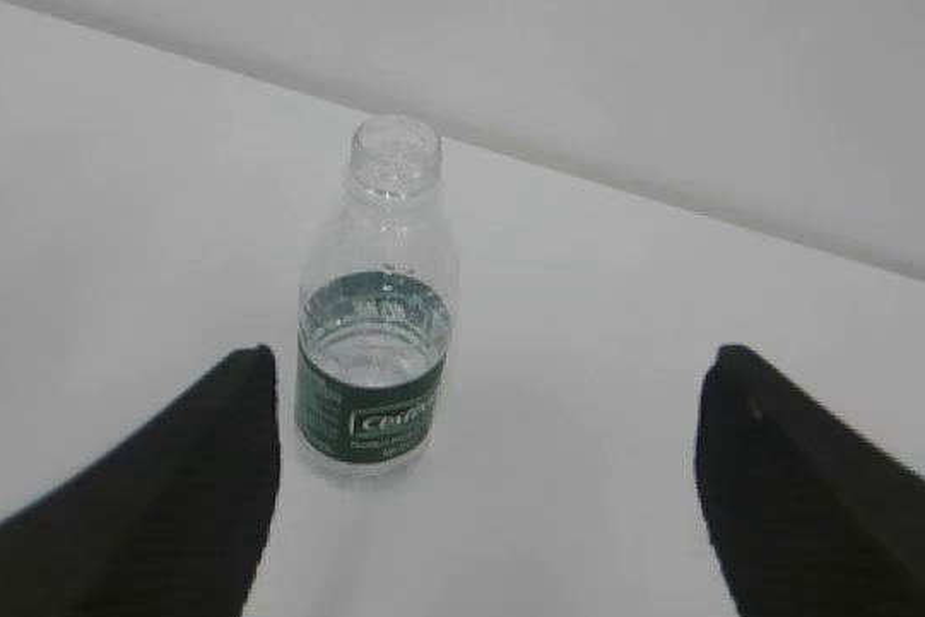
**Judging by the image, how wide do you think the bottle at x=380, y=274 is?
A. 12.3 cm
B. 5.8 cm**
B. 5.8 cm

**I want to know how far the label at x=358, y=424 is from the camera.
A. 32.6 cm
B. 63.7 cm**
A. 32.6 cm

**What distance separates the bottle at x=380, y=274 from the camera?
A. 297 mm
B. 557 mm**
A. 297 mm

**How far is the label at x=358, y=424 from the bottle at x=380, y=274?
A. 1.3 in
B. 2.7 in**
B. 2.7 in

